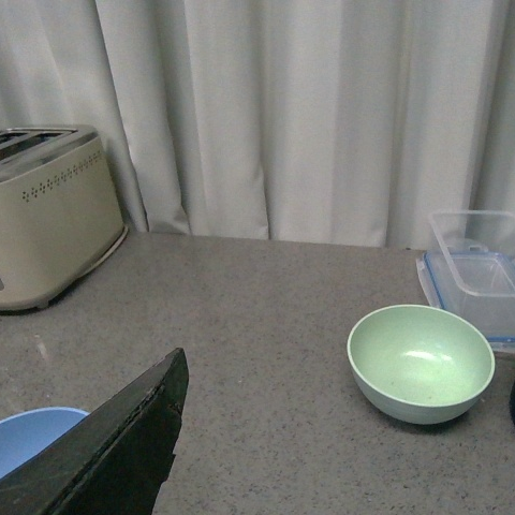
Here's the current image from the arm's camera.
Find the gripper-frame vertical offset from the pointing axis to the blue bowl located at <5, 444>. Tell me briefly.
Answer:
21.1 centimetres down.
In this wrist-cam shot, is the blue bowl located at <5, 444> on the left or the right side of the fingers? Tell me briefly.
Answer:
Confirmed: left.
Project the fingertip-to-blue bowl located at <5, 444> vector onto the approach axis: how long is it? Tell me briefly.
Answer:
13.2 centimetres along the approach axis.
